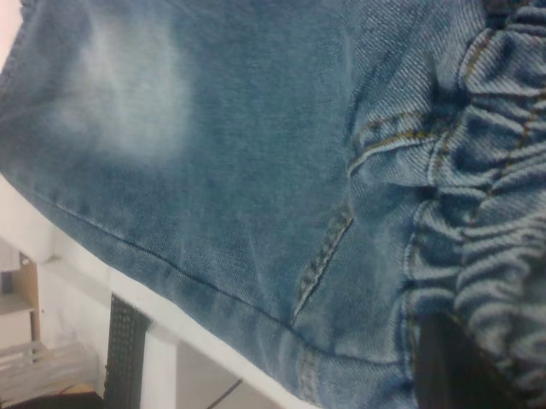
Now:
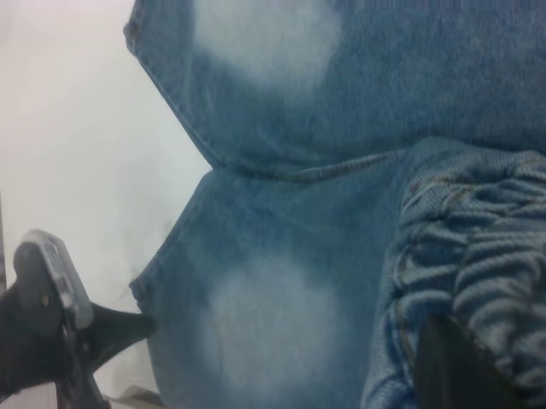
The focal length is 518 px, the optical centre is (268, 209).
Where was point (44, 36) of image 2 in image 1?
out of view
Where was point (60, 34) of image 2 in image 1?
out of view
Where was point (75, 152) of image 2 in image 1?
out of view
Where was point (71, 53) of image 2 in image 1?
out of view
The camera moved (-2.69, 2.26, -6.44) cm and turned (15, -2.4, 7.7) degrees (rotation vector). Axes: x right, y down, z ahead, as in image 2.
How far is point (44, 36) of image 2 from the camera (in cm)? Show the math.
Match in image 1: out of view, so can't triangulate
Depth by eye ≈ 71.7 cm
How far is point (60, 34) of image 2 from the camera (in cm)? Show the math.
Match in image 1: out of view, so can't triangulate
Depth by eye ≈ 67.6 cm
